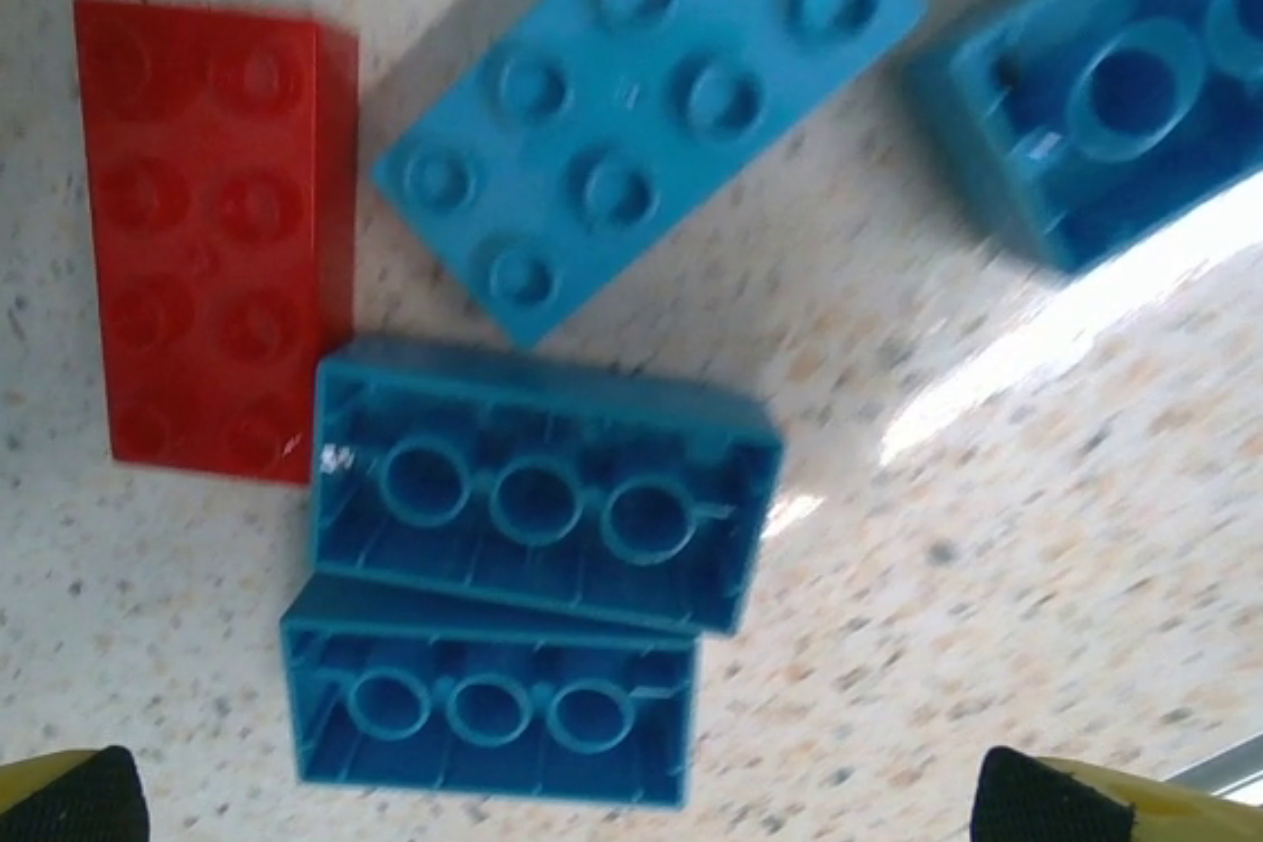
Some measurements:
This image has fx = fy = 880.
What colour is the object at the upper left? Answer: It is red.
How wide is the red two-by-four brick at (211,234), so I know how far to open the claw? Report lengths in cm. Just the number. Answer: 3.5
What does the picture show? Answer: Several plastic toy bricks, some studs-up and some upside down, lie on a pale speckled surface, with the tips of two gripper fingers at the bottom corners.
